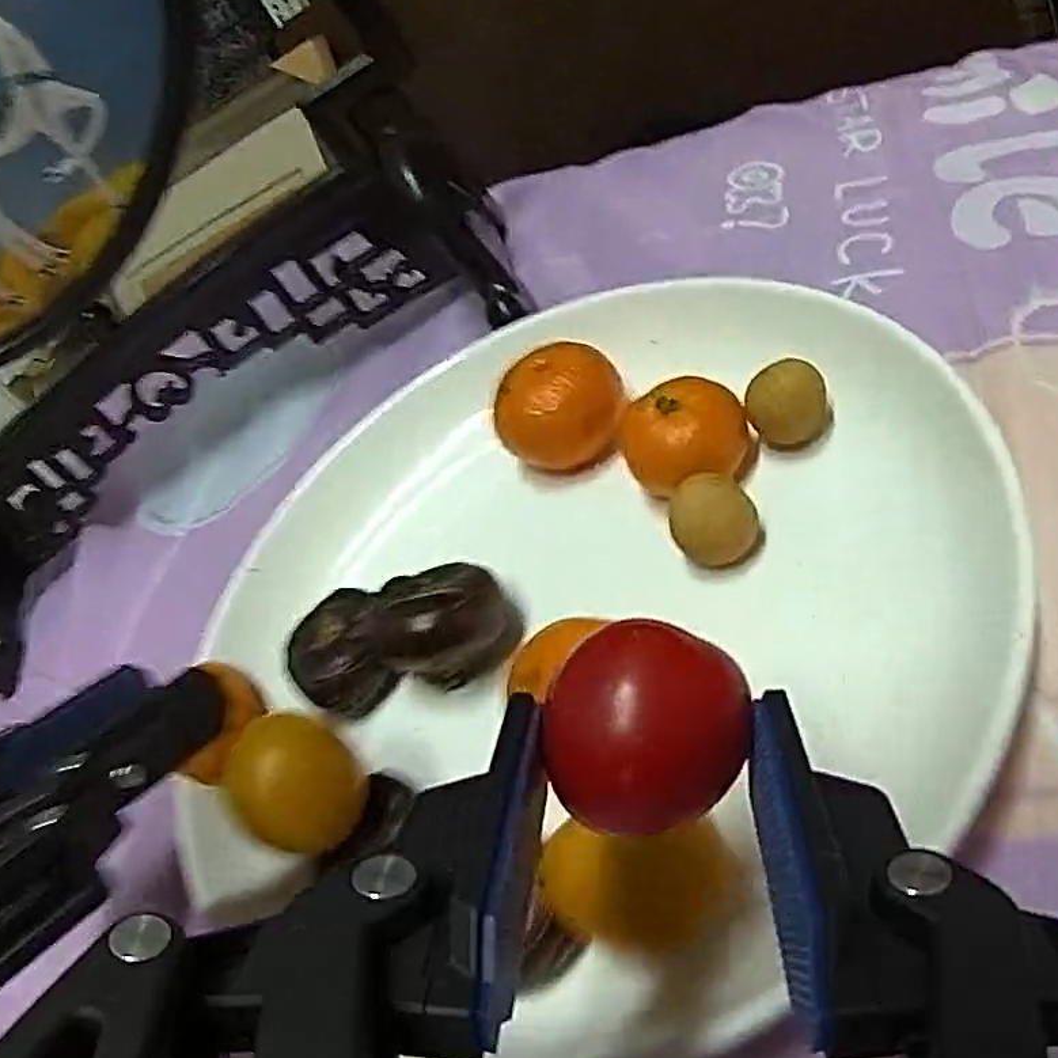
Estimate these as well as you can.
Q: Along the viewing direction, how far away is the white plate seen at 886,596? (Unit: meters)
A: About 0.205m
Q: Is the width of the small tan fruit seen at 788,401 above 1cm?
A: Yes
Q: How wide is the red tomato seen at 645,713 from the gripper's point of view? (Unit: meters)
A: About 0.029m
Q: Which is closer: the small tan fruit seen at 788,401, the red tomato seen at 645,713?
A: The red tomato
